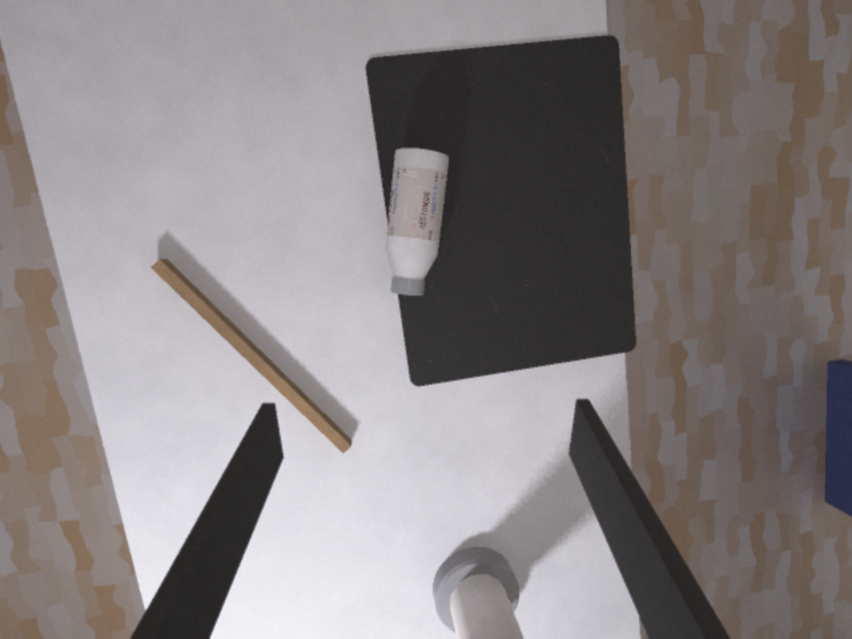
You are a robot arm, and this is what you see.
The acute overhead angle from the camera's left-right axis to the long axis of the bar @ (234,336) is 48°.
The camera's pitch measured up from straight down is 11°.
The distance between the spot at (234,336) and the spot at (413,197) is 201mm.
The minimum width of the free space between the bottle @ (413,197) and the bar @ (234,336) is 129mm.
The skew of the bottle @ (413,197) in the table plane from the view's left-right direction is 83°.
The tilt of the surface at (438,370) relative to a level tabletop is 0°.
